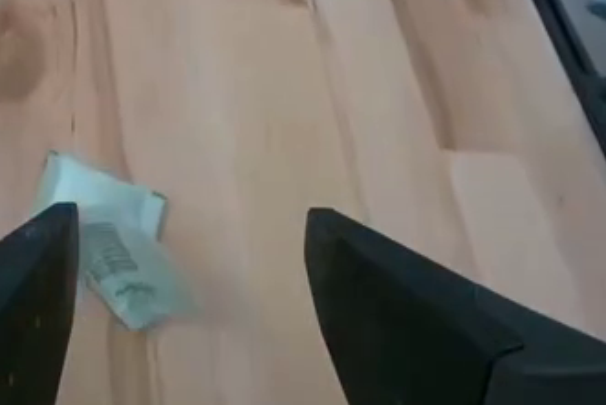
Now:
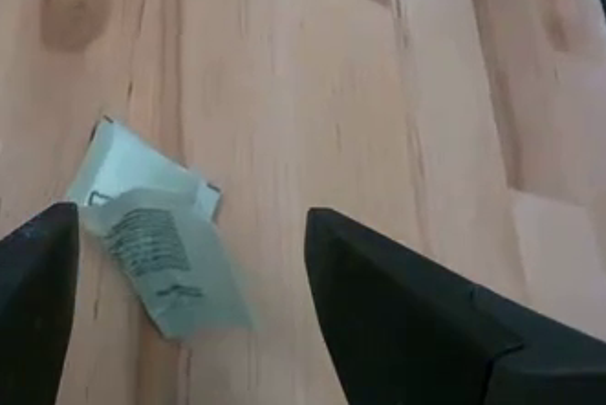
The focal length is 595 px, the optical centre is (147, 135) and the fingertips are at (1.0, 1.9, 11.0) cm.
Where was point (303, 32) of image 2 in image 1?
[224, 44]
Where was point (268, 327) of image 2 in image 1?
[219, 311]
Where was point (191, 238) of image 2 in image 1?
[140, 242]
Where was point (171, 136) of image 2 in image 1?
[114, 158]
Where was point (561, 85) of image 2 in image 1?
[483, 46]
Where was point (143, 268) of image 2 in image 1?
[100, 273]
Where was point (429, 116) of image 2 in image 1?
[355, 98]
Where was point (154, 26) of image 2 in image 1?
[87, 65]
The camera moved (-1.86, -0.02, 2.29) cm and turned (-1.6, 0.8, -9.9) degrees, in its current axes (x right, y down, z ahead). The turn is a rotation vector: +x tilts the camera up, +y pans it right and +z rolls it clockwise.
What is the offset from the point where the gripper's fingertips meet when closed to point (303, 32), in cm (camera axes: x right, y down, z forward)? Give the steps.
In image 1: (224, 44)
Lens distortion: small
Corrected for the turn = (224, 44) rotated by (1.6, -0.8, 9.9) degrees = (232, 41)
Shift in x = 232 - 303 = -71 px
Pixels from centre = 232 - 147 = 85 px
Depth = (focal length × move right - pixels from centre × move ahead) / shift = (595 × (-1.86) - 85 × 2.29) / (-71) = (-1106.7 - 194.65) / (-71) = -1301.35 / (-71) = 18.3 cm
Right of the camera = (x - centre x) × depth / focal length = (303 - 147) × 18.3 / 595 = 4.8 cm
Down from the camera = (y - centre y) × depth / focal length = (32 - 135) × 18.3 / 595 = -3.2 cm
Offset = (right, down, depth) - fingertips = (4.8, -3.2, 18.3) - (1.0, 1.9, 11.0) = (3.8, -5.1, 7.3) cm
Would the fingertips close on that exact spot? no
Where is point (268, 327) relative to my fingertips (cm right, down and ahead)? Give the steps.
In image 1: (219, 311)
Lens distortion: small
Corrected for the turn = (219, 311) rotated by (1.6, -0.8, 9.9) degrees = (180, 302)
Shift in x = 180 - 268 = -88 px
Pixels from centre = 180 - 147 = 33 px
Depth = (focal length × move right - pixels from centre × move ahead) / shift = (595 × (-1.86) - 33 × 2.29) / (-88) = (-1106.7 - 75.57) / (-88) = -1182.27 / (-88) = 13.4 cm
Right of the camera = (x - centre x) × depth / focal length = (268 - 147) × 13.4 / 595 = 2.7 cm
Down from the camera = (y - centre y) × depth / focal length = (327 - 135) × 13.4 / 595 = 4.3 cm
Offset = (right, down, depth) - fingertips = (2.7, 4.3, 13.4) - (1.0, 1.9, 11.0) = (1.7, 2.4, 2.4) cm
Would the fingertips close on that exact spot? no
